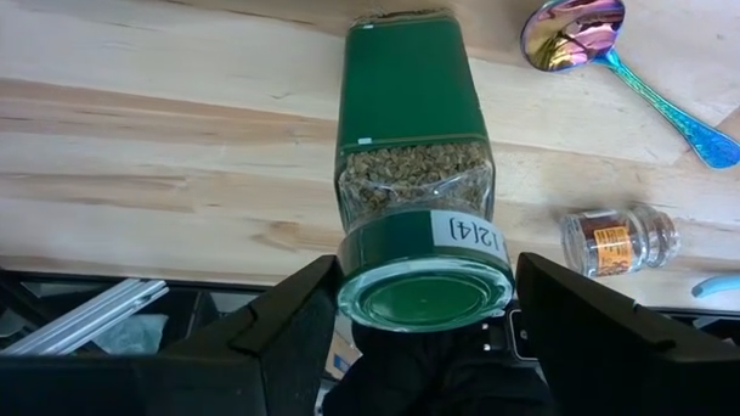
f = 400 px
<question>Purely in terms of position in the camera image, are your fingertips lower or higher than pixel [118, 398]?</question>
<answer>In the camera image, the fingertips appear higher than pixel [118, 398].</answer>
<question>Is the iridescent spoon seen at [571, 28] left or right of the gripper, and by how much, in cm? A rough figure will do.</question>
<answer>Something like 5cm right.</answer>
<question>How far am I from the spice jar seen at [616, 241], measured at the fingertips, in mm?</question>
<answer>Looks like 170mm.</answer>
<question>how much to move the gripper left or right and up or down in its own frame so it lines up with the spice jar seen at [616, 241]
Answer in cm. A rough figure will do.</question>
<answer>It's 12cm right and 5cm down in the gripper's frame.</answer>
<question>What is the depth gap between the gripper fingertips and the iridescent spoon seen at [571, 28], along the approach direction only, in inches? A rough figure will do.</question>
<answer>About 2in along the axis.</answer>
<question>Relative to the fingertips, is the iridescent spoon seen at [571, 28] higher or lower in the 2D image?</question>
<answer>In the 2D image, the iridescent spoon seen at [571, 28] appears higher than the fingertips.</answer>
